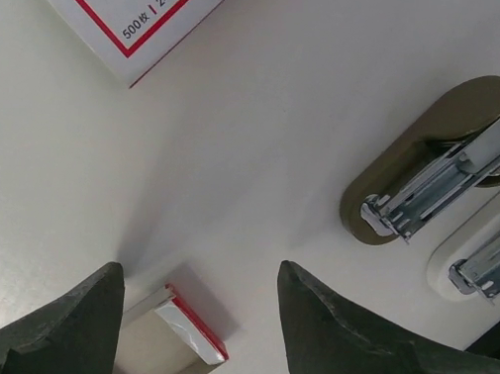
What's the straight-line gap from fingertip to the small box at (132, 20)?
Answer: 0.081 m
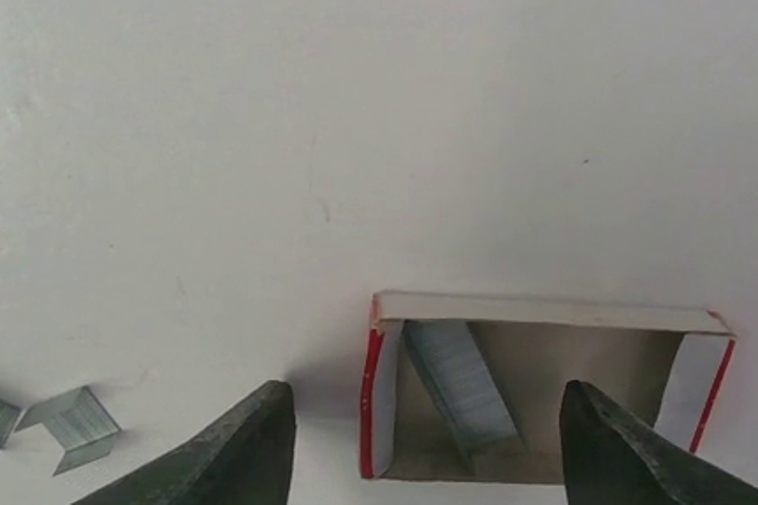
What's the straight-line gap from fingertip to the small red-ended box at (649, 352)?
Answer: 0.045 m
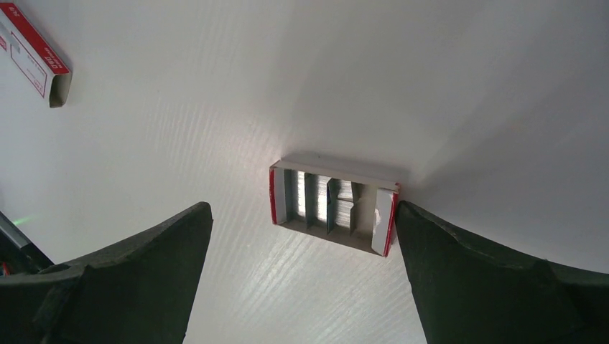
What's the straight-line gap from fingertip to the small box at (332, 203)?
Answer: 0.021 m
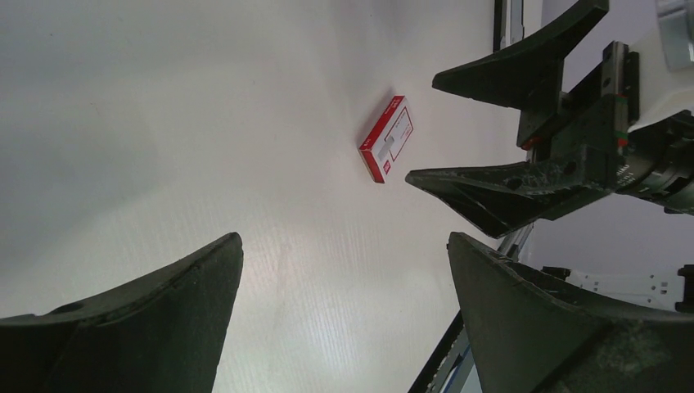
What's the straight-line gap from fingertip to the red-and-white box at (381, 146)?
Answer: 0.153 m
